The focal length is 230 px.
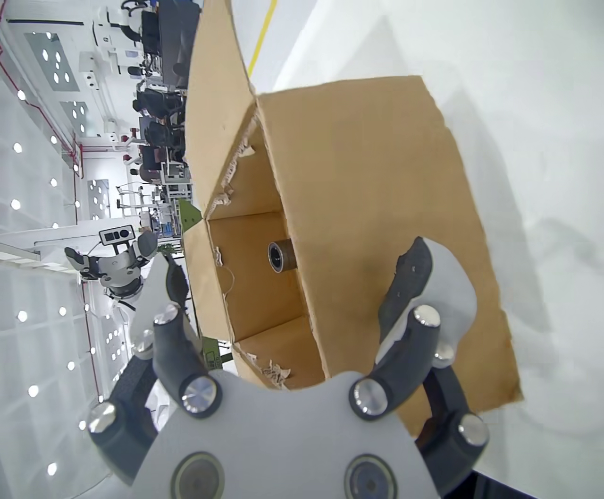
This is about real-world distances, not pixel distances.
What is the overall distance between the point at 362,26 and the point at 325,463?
0.356m

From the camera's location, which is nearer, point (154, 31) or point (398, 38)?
point (398, 38)

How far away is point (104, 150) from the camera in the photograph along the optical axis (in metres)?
5.788

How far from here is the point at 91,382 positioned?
17.309 ft

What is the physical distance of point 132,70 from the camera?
3.835m

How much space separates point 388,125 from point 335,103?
36 mm

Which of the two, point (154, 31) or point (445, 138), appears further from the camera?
point (154, 31)

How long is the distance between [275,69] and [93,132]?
7.670 meters

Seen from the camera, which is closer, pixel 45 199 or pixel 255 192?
pixel 255 192

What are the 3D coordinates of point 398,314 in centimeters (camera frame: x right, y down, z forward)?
(3.8, 2.6, 8.0)

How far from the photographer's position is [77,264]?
1.242ft

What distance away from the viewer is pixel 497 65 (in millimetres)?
145

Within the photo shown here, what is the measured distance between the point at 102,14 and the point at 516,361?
16.715 feet

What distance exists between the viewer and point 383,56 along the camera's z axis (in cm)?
22.2

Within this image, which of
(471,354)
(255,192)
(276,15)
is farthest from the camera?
(276,15)

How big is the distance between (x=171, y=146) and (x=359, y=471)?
185.76 inches

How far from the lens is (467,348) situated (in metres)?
0.140

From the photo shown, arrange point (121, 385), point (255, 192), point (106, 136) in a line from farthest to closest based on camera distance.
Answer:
point (106, 136), point (255, 192), point (121, 385)

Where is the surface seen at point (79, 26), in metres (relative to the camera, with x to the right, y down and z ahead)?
(-3.922, -4.008, 3.600)

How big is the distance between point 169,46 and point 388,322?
173.70 inches

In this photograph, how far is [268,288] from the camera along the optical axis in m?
0.432

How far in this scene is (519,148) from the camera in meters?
0.146

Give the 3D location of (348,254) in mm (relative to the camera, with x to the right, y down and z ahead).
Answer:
(33, 8, 132)
